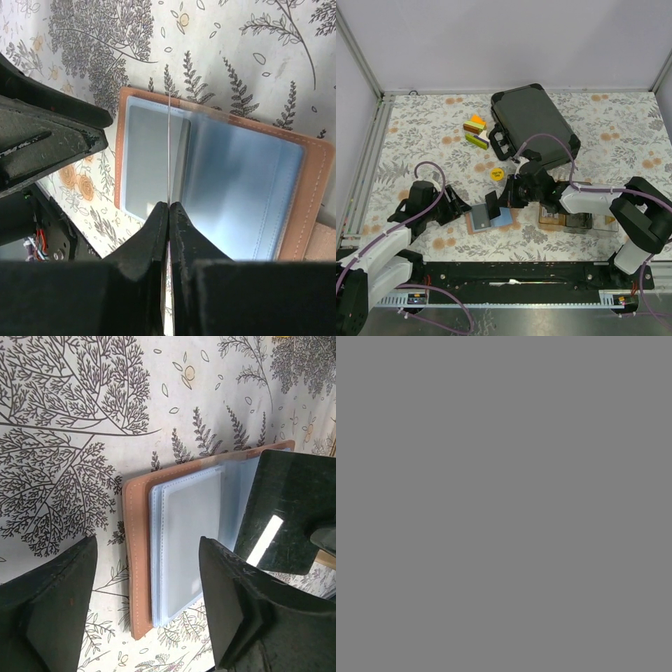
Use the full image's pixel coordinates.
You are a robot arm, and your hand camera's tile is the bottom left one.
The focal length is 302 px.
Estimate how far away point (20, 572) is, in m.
0.13
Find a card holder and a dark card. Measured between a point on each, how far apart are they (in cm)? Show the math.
Card holder: at (139, 545), depth ≈ 16.4 cm
Dark card: at (292, 508), depth ≈ 18.1 cm
Gap across the image ≈ 9.3 cm
Depth gap = 18.1 - 16.4 = 1.7 cm
Distance = sqrt(gap across the image^2 + depth gap^2) = sqrt(9.3^2 + 1.7^2) = 9.5 cm
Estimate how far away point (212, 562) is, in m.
0.12
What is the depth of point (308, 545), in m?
0.19
